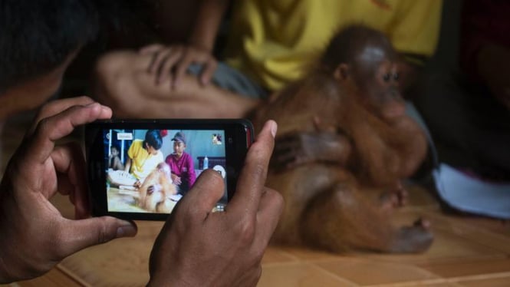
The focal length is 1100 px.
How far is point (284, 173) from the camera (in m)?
1.222
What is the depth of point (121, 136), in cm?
90.9
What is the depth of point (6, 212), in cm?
89.8
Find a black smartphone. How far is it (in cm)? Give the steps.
Location: (159, 162)
Edges: (87, 177), (251, 142)
Span in pixels = √((251 − 87)² + (177 − 142)²) = 168 px
Physical span ≈ 13.8 cm
Distance from the camera = focal length × physical span / span in pixels = 1100 × 13.8 / 168 = 90.4 cm
